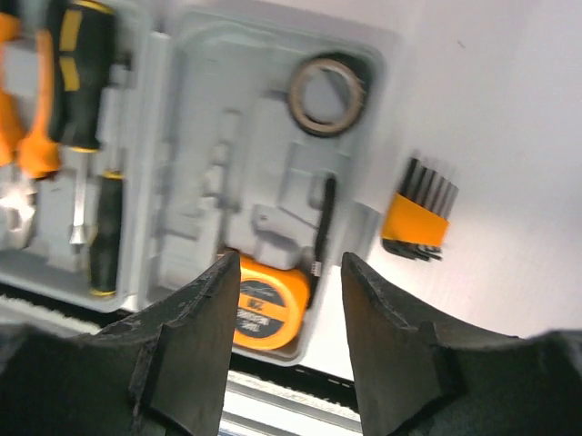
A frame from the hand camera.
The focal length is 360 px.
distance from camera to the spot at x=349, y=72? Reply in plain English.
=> The depth is 189 millimeters.
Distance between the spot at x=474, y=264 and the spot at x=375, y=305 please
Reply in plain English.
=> They're about 166 millimeters apart.
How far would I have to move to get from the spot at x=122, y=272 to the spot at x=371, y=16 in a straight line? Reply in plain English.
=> I'd say 220 millimeters.
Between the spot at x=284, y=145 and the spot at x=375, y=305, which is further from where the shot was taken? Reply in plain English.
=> Probably the spot at x=284, y=145.
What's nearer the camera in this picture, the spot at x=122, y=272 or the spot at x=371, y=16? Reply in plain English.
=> The spot at x=371, y=16, it seems.
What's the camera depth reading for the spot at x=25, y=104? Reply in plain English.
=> 224 millimeters.
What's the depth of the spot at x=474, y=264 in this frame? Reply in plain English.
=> 225 millimeters.
